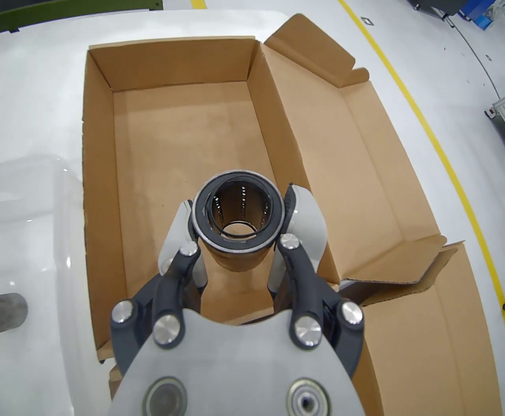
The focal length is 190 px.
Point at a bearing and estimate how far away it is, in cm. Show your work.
Position in the image: (240, 244)
Edges: (203, 242), (279, 191)
Span in pixels = sqrt((279 - 203)^2 + (242 - 191)^2) = 92 px
True span ≈ 5.1 cm
Depth = focal length * true span / span in pixels = 190 * 5.1 / 92 = 10.5 cm
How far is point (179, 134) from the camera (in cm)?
26.4
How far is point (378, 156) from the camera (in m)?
0.331
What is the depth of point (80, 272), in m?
0.205
